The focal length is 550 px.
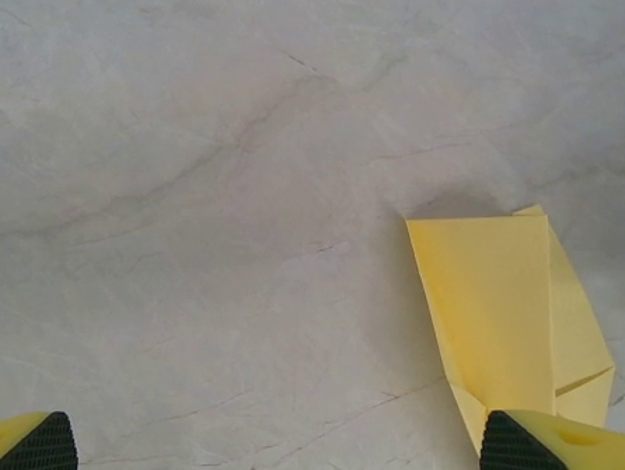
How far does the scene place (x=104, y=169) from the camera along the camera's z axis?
0.268 metres

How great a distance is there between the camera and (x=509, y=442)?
8.6 centimetres

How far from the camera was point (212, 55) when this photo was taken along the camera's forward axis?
1.006 feet

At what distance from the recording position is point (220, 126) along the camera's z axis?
0.293 meters

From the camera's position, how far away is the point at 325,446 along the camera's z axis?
0.253 metres

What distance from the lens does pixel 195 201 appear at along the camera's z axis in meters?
0.275

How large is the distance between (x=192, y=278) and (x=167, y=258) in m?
0.016

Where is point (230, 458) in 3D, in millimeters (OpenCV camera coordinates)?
(-36, 98, 240)

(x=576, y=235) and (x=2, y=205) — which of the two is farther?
(x=576, y=235)

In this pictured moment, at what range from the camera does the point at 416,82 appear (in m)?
0.338

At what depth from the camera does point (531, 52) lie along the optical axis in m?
0.370

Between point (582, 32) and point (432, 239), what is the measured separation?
0.684ft

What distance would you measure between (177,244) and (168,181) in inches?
1.34

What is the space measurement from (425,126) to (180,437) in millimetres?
216

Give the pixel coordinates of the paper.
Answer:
[512,316]

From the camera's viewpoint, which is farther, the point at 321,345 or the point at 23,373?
the point at 321,345

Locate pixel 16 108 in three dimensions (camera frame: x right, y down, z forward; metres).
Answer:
(-0.150, -0.064, 0.267)

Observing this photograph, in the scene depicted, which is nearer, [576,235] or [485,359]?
[485,359]
